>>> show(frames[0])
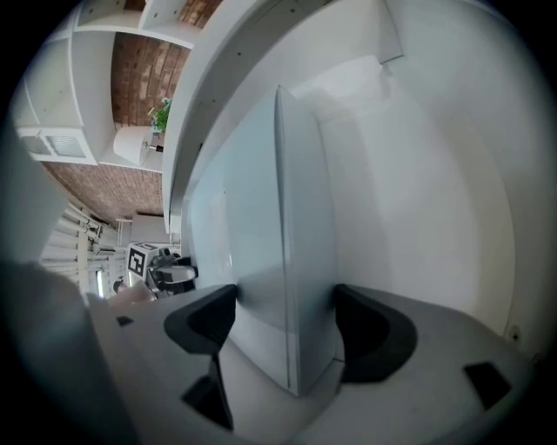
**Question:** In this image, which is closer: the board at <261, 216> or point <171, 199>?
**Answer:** The board at <261, 216>, it seems.

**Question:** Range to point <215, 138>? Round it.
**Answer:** That's 15cm.

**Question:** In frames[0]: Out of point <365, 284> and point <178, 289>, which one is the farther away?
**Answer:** Point <178, 289> is further.

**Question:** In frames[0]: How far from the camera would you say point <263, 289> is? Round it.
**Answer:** Looks like 7cm.

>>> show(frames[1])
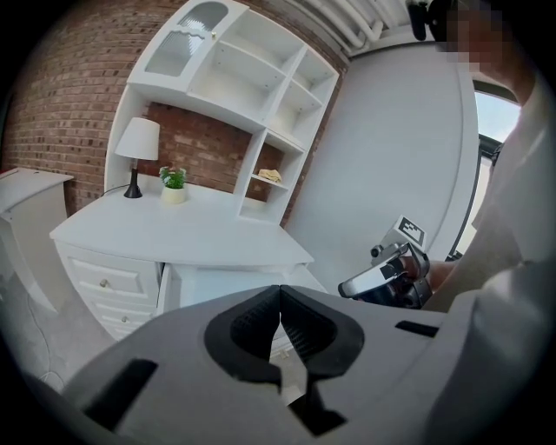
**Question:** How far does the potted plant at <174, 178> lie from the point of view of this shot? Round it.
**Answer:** Depth: 52cm.

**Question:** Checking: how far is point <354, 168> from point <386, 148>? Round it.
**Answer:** Roughly 25cm in a straight line.

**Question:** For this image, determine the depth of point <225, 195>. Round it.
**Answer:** Approximately 84cm.

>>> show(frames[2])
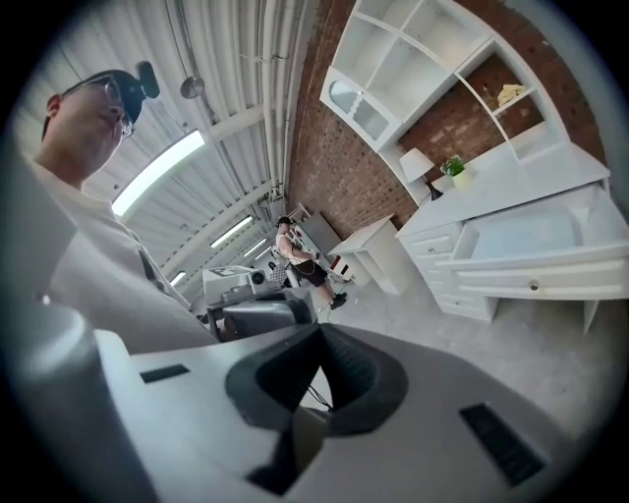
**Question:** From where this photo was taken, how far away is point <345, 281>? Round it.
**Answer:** Its depth is about 297cm.

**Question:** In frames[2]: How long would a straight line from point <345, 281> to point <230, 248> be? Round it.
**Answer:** About 397cm, straight-line.

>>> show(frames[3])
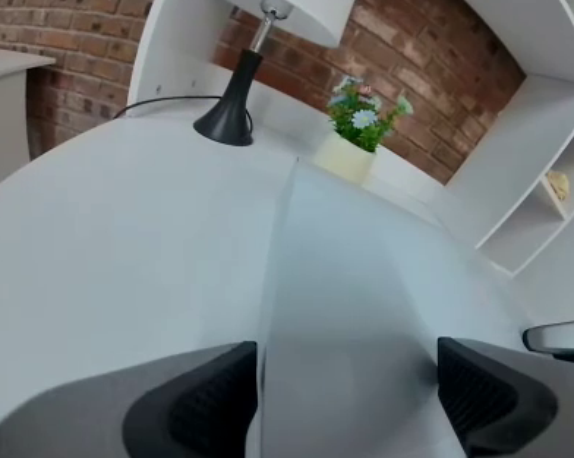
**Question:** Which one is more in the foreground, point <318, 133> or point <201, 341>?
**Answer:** It looks like point <201, 341> is nearer.

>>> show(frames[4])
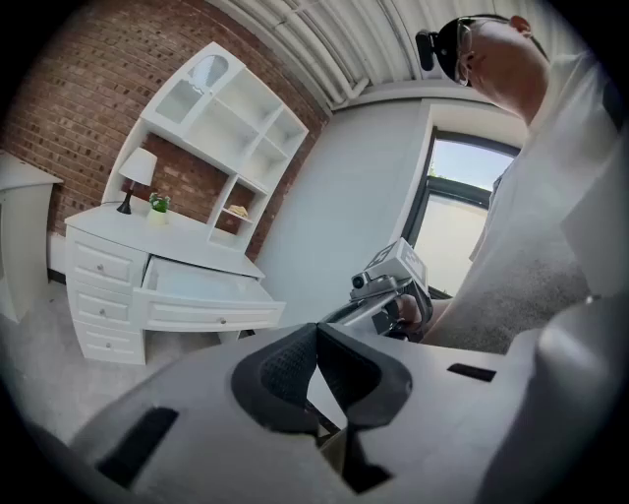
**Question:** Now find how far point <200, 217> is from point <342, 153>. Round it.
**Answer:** Best guess: 136cm.

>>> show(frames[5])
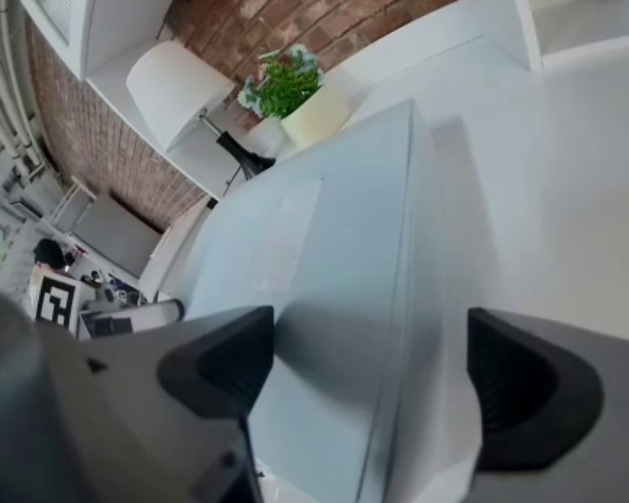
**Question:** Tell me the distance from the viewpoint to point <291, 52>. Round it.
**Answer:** I'd say 33cm.

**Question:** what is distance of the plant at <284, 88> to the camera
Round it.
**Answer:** Somewhere near 31cm.

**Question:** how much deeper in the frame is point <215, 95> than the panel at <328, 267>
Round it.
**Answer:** That's about 24cm.

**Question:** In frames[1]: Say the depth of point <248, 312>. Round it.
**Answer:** 6cm or so.

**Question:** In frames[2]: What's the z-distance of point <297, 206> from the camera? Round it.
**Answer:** Maybe 389cm.

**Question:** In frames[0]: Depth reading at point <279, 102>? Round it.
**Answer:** 7cm, roughly.

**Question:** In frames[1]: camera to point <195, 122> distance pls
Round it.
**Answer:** Depth: 62cm.

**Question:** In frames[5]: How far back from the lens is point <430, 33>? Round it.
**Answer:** Roughly 24cm.

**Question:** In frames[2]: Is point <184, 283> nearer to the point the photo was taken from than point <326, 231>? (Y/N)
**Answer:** N

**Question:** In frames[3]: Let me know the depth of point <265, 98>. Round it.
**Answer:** It's about 46cm away.

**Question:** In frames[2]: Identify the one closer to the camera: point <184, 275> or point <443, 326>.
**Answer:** That's point <443, 326>.

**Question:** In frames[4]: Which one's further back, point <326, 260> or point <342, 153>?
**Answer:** point <342, 153>

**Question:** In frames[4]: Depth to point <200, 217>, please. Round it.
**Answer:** The depth is 101cm.

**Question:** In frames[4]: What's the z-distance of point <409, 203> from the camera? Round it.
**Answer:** Around 89cm.

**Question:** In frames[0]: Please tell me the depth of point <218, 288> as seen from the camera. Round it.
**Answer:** It's about 7cm away.

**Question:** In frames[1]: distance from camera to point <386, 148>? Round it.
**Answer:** Depth: 61cm.

